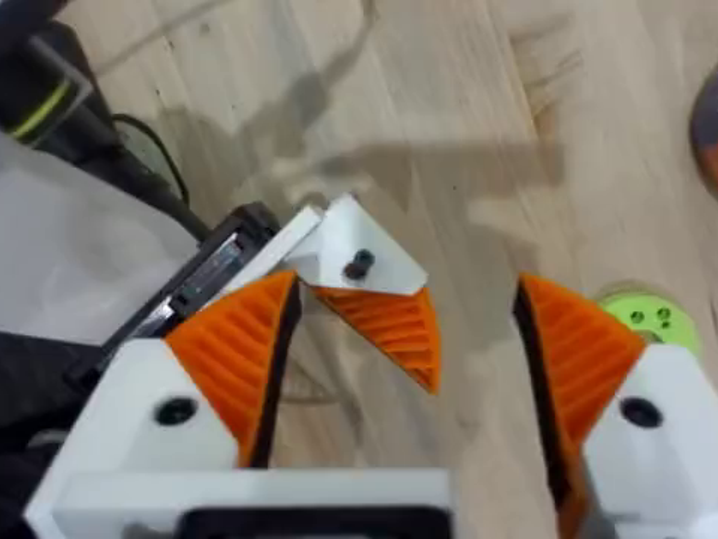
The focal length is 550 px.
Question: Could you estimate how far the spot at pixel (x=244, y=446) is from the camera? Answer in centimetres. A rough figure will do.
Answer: 12 cm

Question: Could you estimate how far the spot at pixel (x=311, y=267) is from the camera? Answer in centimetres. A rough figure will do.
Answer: 23 cm

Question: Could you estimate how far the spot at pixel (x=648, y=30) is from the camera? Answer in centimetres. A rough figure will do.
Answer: 36 cm

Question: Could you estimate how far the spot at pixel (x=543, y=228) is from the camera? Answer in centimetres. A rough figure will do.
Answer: 39 cm

